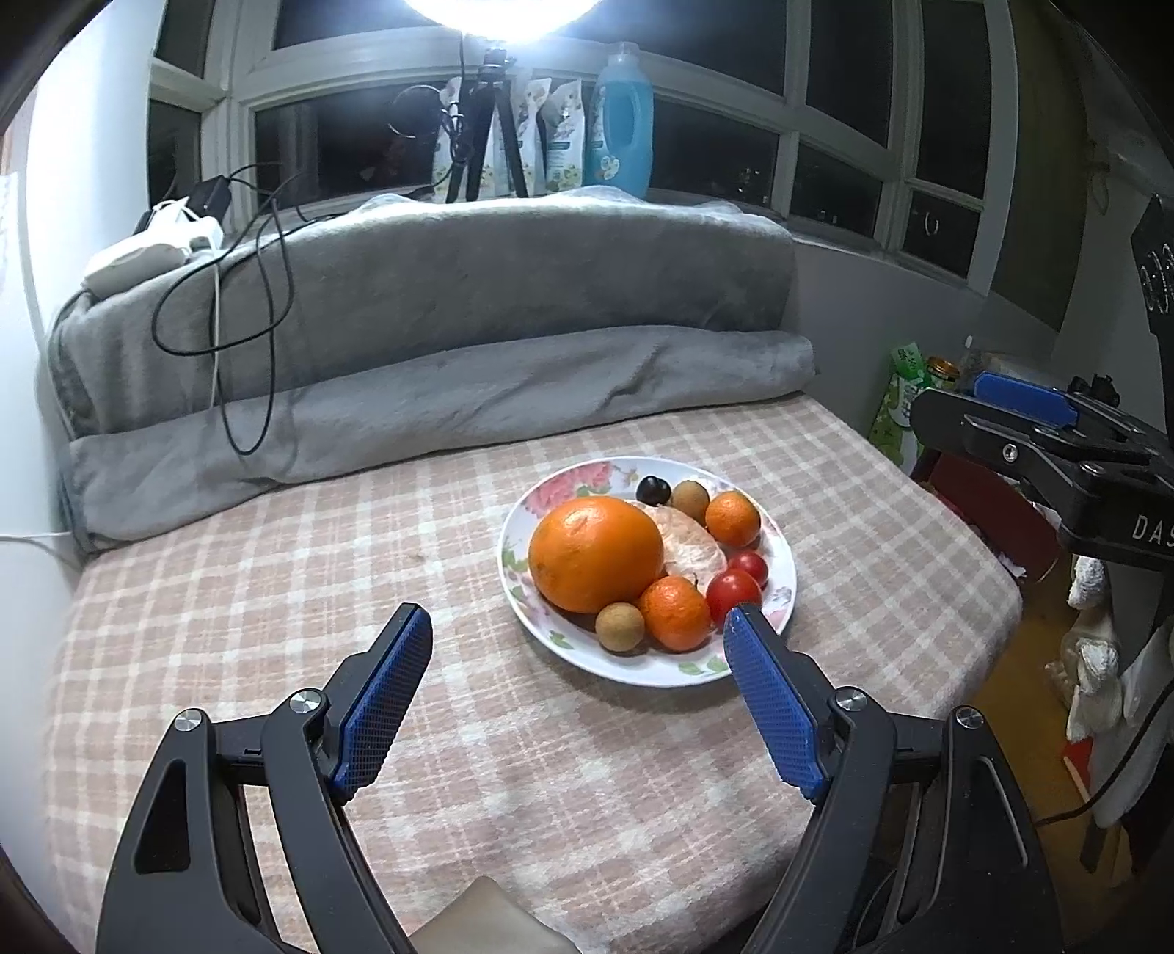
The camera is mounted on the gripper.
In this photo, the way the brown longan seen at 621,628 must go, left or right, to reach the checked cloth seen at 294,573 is left.
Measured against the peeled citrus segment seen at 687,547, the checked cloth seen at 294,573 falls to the left in the image.
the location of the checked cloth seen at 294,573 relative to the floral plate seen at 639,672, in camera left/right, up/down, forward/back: 225 mm to the left, 28 mm up and 64 mm forward
